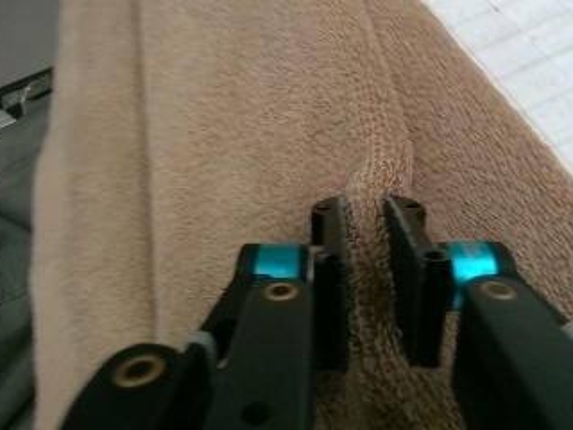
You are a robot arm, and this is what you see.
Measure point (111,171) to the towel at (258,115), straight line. roughly 7.2 cm
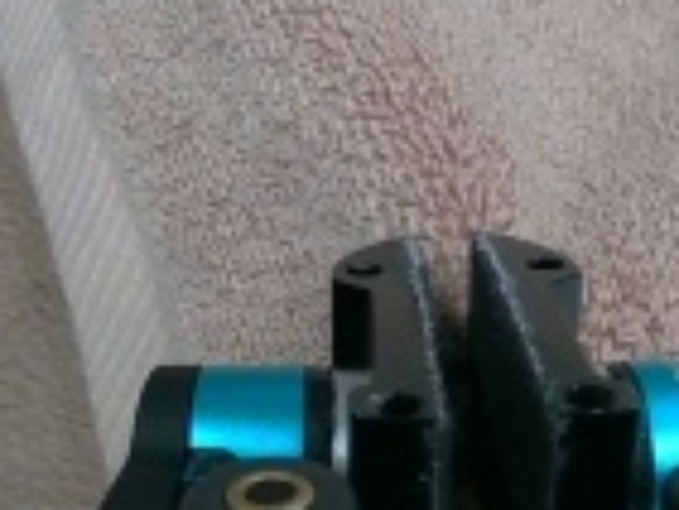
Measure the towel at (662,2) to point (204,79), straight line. roughly 8.9 cm
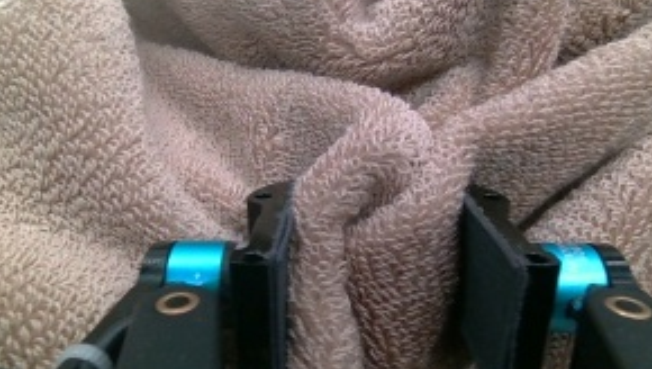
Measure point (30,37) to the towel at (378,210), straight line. roughly 8.0 cm
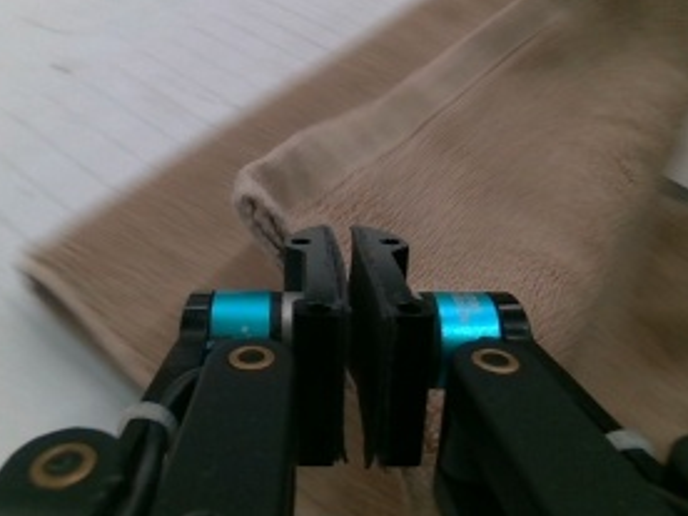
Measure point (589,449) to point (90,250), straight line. roughly 18.0 cm
